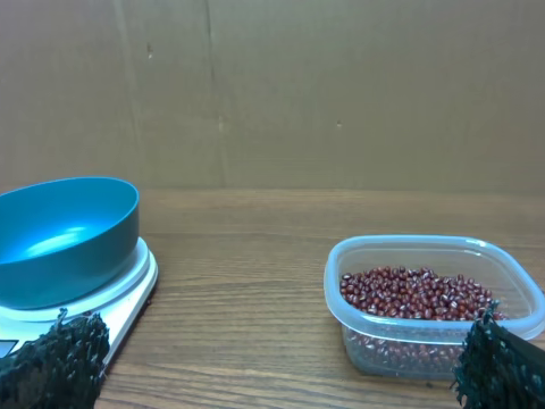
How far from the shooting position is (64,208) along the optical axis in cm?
42.7

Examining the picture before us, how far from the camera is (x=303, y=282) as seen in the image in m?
0.403

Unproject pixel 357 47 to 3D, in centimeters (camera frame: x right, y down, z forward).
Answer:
(12.3, -22.8, 52.7)

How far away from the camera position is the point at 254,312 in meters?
0.364

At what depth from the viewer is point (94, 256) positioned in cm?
31.9

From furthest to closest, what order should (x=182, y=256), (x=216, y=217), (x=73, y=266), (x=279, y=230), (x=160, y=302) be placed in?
(x=216, y=217)
(x=279, y=230)
(x=182, y=256)
(x=160, y=302)
(x=73, y=266)

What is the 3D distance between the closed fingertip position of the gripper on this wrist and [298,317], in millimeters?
273

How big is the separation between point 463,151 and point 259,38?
0.363 meters

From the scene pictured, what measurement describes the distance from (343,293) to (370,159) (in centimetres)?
33.5

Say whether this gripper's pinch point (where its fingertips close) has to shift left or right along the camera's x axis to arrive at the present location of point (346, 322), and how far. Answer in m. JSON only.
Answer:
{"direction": "right", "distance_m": 0.048}

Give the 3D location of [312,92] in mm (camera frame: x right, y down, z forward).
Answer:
(62, -171, 562)

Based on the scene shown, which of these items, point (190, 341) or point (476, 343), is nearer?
point (476, 343)

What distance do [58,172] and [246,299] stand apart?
1.617 feet

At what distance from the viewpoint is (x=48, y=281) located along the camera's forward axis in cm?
30.2

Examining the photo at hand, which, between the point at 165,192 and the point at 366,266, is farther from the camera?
the point at 165,192

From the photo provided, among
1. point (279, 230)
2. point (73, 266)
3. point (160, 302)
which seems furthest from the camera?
point (279, 230)

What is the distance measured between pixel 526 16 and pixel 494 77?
8.4 centimetres

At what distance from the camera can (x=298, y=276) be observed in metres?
0.414

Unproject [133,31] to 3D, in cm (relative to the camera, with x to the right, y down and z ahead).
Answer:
(-20.7, -25.8, 55.6)

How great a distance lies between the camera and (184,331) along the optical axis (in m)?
0.348

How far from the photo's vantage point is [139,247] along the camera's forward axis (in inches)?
15.98

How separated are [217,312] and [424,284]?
0.646 ft

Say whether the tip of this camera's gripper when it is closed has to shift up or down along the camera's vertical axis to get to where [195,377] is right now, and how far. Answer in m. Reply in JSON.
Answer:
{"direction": "down", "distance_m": 0.106}

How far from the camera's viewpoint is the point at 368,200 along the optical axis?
0.579m

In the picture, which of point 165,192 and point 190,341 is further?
point 165,192

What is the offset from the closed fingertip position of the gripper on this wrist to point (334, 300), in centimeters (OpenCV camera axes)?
(4.1, 3.6, 17.4)

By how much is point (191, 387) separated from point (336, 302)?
0.445 feet
